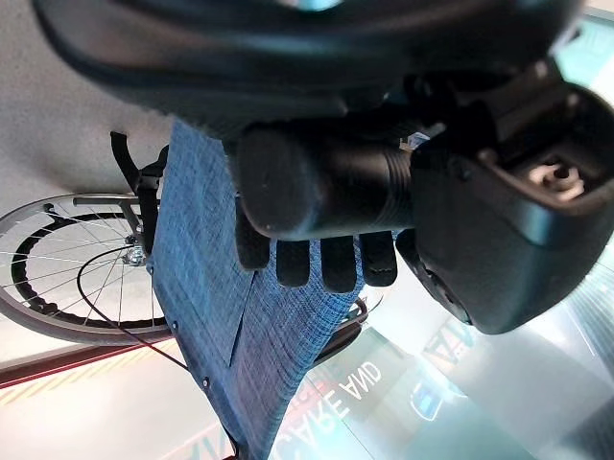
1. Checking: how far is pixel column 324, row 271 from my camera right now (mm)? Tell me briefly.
Looking through the camera, pixel column 324, row 271 is about 157 millimeters away.
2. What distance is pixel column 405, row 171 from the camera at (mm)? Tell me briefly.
The distance from the camera to pixel column 405, row 171 is 66 millimeters.
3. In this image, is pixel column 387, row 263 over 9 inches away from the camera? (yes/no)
No
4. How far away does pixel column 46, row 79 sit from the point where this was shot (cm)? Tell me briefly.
Looking through the camera, pixel column 46, row 79 is about 60.7 centimeters away.
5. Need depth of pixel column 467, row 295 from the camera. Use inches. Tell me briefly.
The distance between the lens and pixel column 467, row 295 is 2.6 inches.
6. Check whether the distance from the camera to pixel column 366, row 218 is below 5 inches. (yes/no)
Yes
